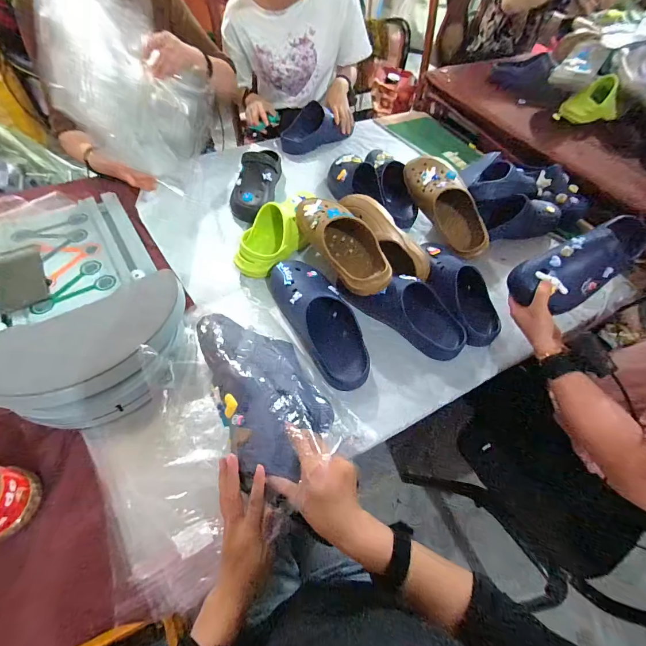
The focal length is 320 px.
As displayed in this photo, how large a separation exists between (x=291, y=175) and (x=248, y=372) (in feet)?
2.220

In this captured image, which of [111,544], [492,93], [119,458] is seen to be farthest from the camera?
[492,93]

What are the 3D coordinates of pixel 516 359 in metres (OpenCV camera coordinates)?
(0.387, 0.073, 0.650)

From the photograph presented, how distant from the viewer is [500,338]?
0.673m

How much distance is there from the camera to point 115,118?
62.8cm

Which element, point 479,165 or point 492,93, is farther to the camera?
point 492,93

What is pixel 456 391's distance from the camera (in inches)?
24.44

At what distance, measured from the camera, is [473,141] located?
3.565ft

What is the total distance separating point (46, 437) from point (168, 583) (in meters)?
0.305

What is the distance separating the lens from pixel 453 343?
0.628 m

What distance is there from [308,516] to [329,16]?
1.222m

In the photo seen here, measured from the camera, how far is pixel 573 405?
523 millimetres

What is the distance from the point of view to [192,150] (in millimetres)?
878

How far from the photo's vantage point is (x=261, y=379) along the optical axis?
46.9 cm

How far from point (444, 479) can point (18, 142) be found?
1.818 metres

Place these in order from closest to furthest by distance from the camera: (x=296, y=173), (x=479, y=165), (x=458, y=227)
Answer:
(x=458, y=227), (x=479, y=165), (x=296, y=173)

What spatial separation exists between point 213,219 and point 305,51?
609 millimetres

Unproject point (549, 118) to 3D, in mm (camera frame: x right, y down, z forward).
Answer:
(672, -607, 964)

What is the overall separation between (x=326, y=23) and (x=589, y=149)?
31.81 inches

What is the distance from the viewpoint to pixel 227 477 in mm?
414

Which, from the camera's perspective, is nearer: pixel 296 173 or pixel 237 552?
pixel 237 552

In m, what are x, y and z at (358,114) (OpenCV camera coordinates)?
(0.169, -0.996, 1.552)

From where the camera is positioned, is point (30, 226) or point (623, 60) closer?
point (30, 226)
